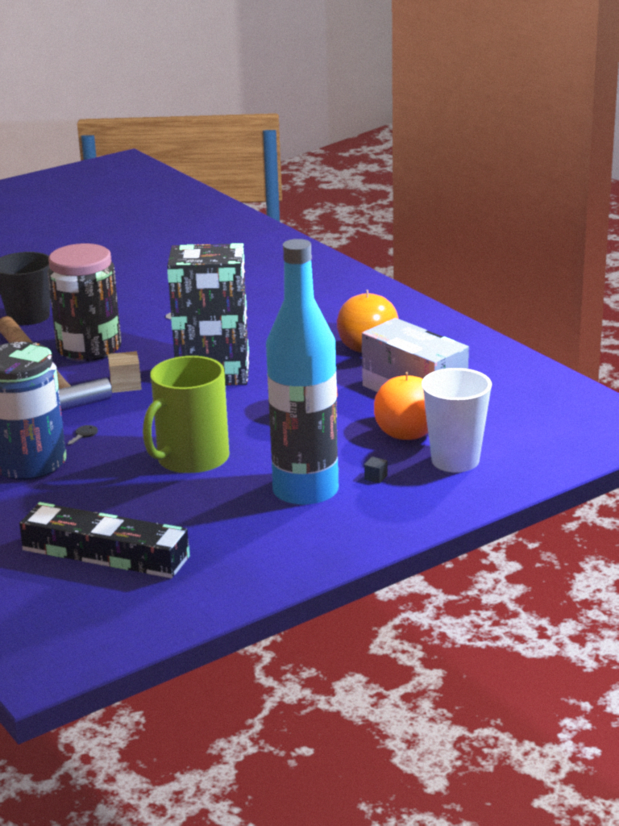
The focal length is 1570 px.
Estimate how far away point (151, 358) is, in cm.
212.8
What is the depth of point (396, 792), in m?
2.67
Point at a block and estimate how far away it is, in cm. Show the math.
Position in the image: (124, 372)
Edges: (122, 352), (126, 391)
Apparent size = sqrt((126 - 122)**2 + (391 - 352)**2) = 39 px
Physical size ~ 5.2 cm
Depth = focal length * physical size / apparent size = 1570 * 5.2 / 39 = 209.3 cm
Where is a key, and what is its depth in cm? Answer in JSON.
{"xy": [84, 433], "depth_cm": 193.7}
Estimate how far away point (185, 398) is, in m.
1.80
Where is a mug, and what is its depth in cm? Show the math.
Position in the image: (188, 415)
Edges: (180, 356), (187, 473)
Apparent size = sqrt((187 - 180)**2 + (473 - 356)**2) = 117 px
Physical size ~ 14.1 cm
Depth = focal length * physical size / apparent size = 1570 * 14.1 / 117 = 189.2 cm
